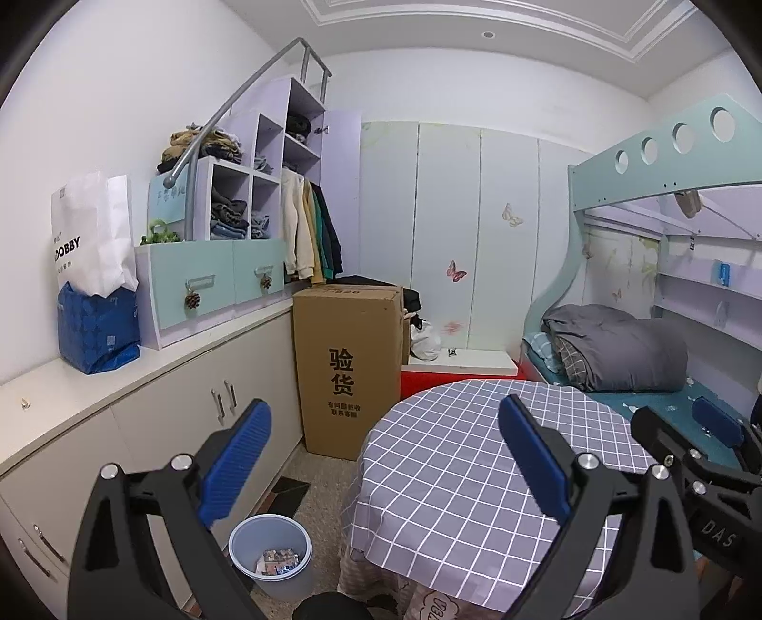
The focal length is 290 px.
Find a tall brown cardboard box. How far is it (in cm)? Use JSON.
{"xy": [347, 330], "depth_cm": 119.8}
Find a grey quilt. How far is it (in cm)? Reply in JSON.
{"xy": [609, 349], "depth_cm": 108.9}
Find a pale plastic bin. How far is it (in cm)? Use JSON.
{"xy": [263, 532], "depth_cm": 69.3}
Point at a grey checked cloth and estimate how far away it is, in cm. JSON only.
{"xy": [440, 509], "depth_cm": 32.4}
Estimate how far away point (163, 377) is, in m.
0.559
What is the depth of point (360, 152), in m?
1.679
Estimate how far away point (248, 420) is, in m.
0.092
